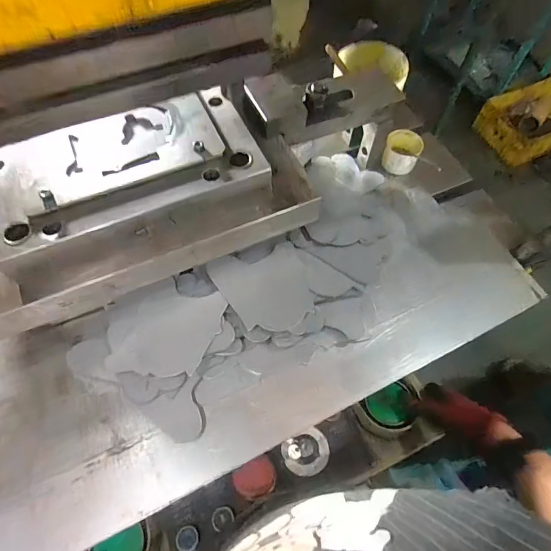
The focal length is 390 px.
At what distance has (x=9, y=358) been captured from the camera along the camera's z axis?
550 millimetres

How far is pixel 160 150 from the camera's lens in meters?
0.474

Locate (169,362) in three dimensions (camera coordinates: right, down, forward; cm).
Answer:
(-14.5, 11.8, 52.6)

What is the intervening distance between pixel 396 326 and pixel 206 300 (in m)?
0.281

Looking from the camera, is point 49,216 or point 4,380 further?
point 4,380

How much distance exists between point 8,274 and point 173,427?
0.877 feet

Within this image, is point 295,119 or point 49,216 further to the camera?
point 295,119

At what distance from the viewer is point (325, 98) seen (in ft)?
1.943

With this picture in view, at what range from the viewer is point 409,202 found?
2.248 feet

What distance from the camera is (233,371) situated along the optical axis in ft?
1.769

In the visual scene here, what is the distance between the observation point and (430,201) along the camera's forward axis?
2.292 feet

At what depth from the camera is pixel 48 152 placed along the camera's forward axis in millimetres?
468

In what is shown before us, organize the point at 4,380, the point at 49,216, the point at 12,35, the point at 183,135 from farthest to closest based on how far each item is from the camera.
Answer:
the point at 4,380, the point at 183,135, the point at 49,216, the point at 12,35

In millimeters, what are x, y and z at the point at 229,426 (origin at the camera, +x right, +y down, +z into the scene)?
(-62, 203, 520)

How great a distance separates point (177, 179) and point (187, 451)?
34.3 centimetres

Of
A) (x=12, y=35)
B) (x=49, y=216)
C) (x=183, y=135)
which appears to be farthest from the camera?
(x=183, y=135)

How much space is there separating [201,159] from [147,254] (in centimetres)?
13.3

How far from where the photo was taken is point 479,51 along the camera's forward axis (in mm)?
2055

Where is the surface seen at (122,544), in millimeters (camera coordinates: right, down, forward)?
(-194, 342, 490)

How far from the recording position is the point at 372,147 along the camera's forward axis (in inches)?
27.30

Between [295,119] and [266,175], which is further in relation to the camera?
[295,119]

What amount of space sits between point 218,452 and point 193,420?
0.053m

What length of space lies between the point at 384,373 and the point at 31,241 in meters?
0.479
